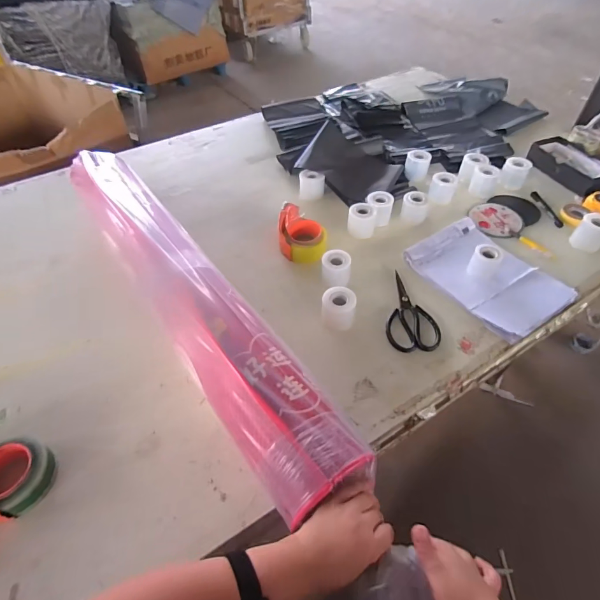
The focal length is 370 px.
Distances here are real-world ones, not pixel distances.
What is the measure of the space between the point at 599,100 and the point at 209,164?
133.1 centimetres

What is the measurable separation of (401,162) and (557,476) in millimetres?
1536

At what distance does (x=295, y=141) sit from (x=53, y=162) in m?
0.932

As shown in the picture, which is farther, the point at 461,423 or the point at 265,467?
the point at 461,423

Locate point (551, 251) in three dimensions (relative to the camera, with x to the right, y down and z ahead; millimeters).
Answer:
(604, -116, 889)

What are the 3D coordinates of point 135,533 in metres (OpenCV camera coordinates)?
(-0.237, 0.337, 0.534)

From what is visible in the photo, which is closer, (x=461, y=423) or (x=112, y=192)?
(x=112, y=192)

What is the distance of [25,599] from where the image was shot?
0.499m

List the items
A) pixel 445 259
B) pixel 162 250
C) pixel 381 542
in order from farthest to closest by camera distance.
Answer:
pixel 445 259 > pixel 162 250 > pixel 381 542

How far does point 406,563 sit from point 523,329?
0.492m

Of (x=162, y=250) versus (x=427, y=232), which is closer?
(x=162, y=250)

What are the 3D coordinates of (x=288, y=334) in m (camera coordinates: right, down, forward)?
(-0.022, 0.068, 0.728)

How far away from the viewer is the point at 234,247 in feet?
3.505

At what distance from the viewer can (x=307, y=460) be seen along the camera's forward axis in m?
0.461

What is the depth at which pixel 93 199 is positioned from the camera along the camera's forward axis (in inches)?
33.58

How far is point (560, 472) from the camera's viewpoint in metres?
1.630

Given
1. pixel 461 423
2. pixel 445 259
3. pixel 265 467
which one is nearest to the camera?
pixel 265 467

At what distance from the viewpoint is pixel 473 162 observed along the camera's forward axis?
1067 mm

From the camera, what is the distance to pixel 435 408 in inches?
25.95

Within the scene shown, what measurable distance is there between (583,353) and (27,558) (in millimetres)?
2065

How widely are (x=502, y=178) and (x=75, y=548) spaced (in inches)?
49.47

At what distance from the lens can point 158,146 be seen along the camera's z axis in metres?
1.256

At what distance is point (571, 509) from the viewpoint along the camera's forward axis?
61.87 inches
